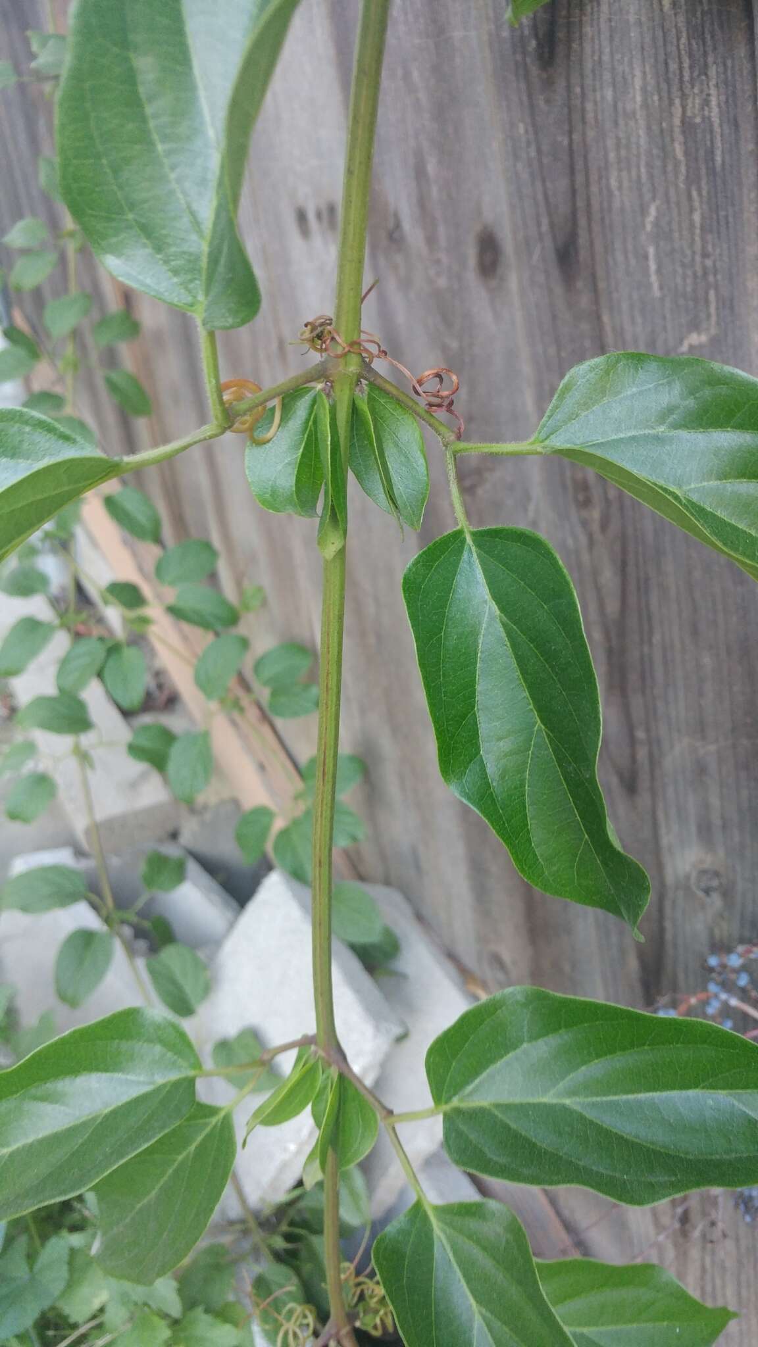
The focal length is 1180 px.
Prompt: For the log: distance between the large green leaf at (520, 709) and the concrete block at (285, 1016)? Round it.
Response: approximately 14 in

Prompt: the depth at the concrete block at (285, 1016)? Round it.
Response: approximately 24 in

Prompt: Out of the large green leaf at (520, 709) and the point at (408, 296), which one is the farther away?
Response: the point at (408, 296)

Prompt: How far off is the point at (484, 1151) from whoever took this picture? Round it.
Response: approximately 14 in

